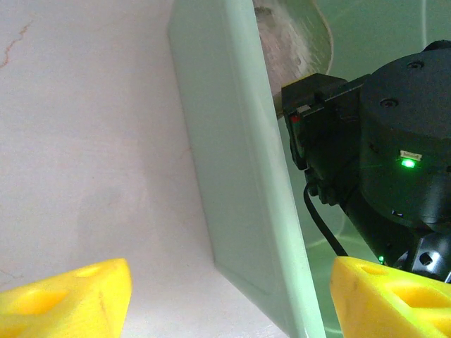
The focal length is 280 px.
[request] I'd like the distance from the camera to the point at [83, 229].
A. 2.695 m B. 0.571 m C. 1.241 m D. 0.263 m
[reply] D
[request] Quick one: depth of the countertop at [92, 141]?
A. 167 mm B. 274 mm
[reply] B
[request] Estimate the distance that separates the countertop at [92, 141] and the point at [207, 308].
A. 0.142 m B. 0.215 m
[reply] B
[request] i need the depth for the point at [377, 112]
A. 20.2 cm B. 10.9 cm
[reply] B
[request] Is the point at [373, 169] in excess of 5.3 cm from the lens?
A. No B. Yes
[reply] B
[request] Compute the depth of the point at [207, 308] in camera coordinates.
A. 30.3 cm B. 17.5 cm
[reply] A
